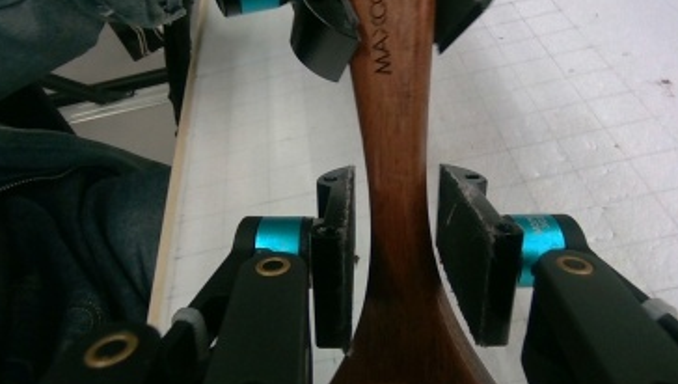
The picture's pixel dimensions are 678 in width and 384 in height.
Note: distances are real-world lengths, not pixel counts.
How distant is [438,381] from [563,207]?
11.8 centimetres

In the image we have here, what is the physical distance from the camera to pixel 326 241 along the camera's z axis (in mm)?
74

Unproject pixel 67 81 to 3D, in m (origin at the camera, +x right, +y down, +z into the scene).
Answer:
(-0.929, -0.381, 1.413)

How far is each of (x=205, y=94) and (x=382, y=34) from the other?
0.218 metres

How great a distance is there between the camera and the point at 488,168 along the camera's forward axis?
18.9cm

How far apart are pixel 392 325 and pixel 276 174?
14.0 centimetres

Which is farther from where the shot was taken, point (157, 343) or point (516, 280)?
point (516, 280)

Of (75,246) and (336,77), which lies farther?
(75,246)

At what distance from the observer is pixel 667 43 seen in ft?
0.696

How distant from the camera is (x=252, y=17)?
0.317 meters

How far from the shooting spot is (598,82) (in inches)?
8.11

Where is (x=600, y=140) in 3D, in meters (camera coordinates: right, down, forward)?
(0.124, -0.024, 0.185)

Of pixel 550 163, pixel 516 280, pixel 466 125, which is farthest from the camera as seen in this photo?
pixel 466 125

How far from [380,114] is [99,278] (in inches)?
10.78

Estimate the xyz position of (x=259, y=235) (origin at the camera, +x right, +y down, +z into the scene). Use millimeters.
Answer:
(-15, 9, 80)

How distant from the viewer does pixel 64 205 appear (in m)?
0.325

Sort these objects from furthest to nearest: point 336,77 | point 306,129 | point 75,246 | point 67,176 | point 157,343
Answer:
point 67,176
point 75,246
point 306,129
point 336,77
point 157,343

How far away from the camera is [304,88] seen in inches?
9.90

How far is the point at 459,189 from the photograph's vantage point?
0.300 feet

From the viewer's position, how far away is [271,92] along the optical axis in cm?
25.7

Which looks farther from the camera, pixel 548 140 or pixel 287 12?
pixel 287 12

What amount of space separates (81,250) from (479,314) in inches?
12.03

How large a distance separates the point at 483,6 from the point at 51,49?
1.003 feet
